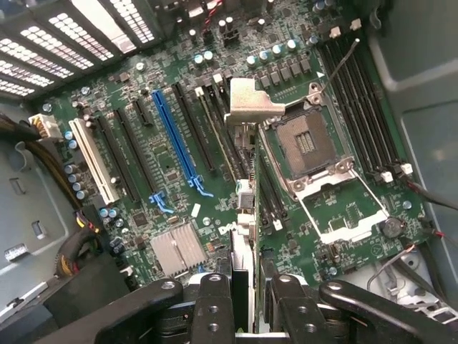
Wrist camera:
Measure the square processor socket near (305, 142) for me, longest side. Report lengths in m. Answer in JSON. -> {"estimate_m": 0.067}
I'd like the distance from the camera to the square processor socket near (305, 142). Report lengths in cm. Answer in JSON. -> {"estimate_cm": 27.8}
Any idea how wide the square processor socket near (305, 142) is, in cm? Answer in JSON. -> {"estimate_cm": 4.7}
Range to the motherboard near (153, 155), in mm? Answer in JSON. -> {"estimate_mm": 279}
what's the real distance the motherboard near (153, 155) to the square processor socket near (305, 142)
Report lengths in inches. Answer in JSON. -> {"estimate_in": 6.0}
